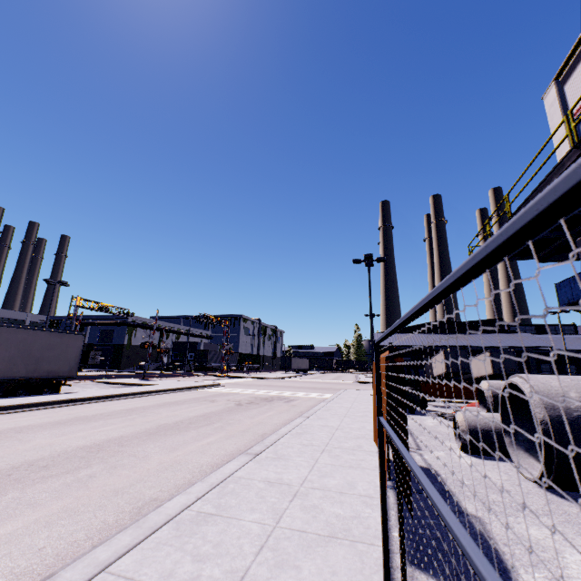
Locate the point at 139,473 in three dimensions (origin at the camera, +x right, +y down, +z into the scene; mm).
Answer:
(-2971, 3596, 5711)

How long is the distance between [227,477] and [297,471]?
1266 mm

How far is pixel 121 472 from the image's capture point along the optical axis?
18.8 feet

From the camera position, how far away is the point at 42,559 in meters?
3.19

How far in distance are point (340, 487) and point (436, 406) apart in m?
14.3

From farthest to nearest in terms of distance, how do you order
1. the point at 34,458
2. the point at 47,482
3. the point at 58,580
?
the point at 34,458
the point at 47,482
the point at 58,580

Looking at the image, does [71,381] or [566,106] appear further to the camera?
[71,381]

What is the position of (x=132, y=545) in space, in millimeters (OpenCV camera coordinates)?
(-1646, 2645, 3018)

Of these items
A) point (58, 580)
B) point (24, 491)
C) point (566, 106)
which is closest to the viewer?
point (58, 580)

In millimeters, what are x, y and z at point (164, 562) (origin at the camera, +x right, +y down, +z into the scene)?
(-1216, 2630, 2811)

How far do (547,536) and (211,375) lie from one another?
45.5 metres

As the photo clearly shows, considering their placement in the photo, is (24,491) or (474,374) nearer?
(24,491)

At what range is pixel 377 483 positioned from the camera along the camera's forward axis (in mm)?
4879

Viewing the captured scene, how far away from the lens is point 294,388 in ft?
88.4

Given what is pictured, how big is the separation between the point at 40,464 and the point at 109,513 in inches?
126

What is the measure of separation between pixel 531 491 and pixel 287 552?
15.8 feet

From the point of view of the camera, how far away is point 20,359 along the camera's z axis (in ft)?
50.3

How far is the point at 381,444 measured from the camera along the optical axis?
2.52 meters

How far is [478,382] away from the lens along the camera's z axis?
44000 mm

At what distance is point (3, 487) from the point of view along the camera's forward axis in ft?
16.2

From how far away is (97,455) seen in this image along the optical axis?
6.72m

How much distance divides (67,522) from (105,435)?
5281mm
